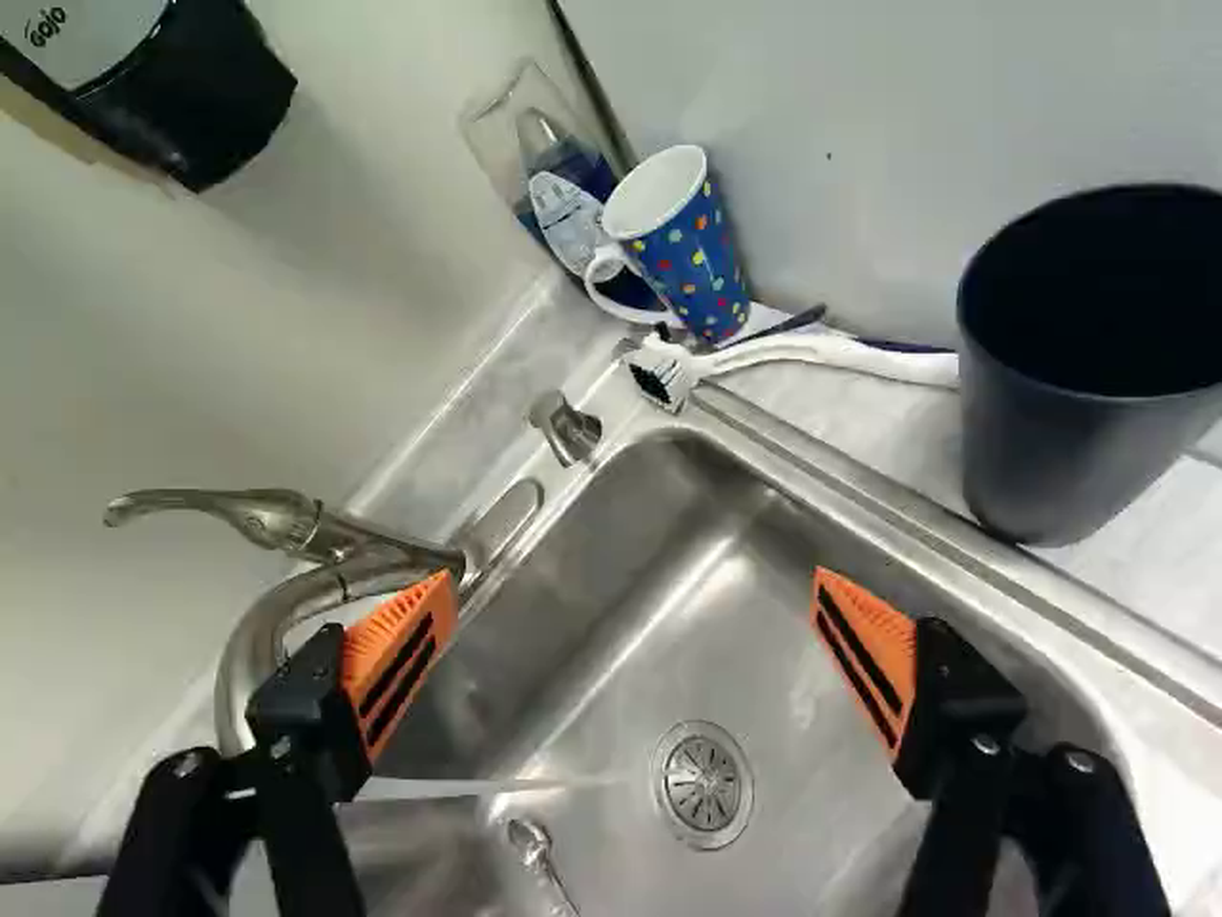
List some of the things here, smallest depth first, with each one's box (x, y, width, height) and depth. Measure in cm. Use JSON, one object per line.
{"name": "blue polka dot mug", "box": [584, 145, 166, 197], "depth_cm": 32.0}
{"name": "metal faucet", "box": [103, 489, 365, 268], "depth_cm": 35.5}
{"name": "dish soap bottle", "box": [464, 61, 200, 254], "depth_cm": 35.7}
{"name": "white dish brush", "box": [622, 331, 337, 82], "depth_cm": 39.0}
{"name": "metal faucet", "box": [529, 390, 72, 78], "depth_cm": 45.4}
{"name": "metal sink drain", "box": [651, 720, 103, 130], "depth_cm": 48.9}
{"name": "metal spoon", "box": [506, 818, 73, 99], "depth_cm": 51.8}
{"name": "stainless steel sink", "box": [346, 374, 876, 543], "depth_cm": 55.4}

